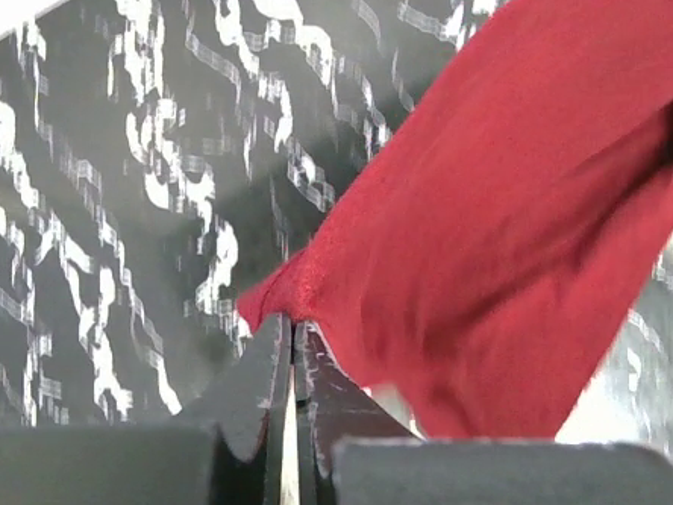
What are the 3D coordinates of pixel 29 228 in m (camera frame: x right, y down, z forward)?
(-0.261, -0.021, 0.487)

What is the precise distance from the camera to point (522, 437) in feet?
1.481

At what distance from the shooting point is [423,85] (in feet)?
1.593

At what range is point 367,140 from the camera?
484 millimetres

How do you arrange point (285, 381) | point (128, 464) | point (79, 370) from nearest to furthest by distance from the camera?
point (128, 464)
point (285, 381)
point (79, 370)

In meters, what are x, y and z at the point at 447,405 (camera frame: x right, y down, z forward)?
(0.083, 0.115, 0.450)

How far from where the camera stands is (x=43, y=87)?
1.625 ft

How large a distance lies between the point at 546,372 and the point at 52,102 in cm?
46.0

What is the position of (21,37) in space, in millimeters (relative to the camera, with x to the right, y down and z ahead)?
(-275, -189, 499)

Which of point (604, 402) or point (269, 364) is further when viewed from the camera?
point (604, 402)

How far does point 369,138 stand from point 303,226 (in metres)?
0.089

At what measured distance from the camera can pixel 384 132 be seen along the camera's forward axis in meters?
0.484

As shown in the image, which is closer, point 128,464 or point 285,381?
point 128,464

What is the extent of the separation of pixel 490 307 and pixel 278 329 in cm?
34.0

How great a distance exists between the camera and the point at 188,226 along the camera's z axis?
48.3cm

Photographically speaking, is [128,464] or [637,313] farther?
[637,313]

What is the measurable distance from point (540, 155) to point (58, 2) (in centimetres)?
42.1

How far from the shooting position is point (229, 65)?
49.2 centimetres

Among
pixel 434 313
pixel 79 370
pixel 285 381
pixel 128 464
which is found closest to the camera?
pixel 128 464

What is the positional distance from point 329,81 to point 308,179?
0.275 feet

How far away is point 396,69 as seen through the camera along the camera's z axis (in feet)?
1.599

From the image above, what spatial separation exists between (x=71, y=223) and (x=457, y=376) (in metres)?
0.337

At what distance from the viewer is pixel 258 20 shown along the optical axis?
0.494 m
